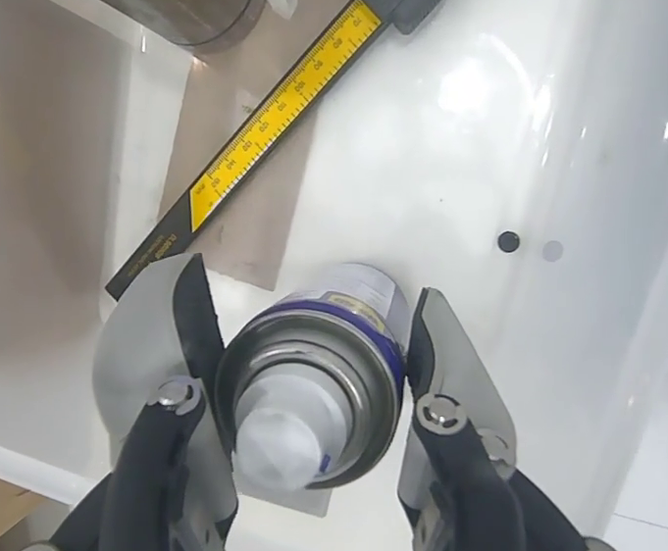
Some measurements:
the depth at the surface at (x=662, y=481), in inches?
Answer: Its depth is about 34.2 in.
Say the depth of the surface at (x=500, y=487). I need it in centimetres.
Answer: 7.8 cm from the camera.
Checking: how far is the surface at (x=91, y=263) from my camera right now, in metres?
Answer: It's 0.201 m away.
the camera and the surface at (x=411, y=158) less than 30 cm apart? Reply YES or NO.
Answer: YES
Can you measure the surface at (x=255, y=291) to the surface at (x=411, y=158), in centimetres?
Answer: About 8.4 cm, straight-line.
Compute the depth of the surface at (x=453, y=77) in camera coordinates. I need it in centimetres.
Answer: Somewhere near 17.5 cm.
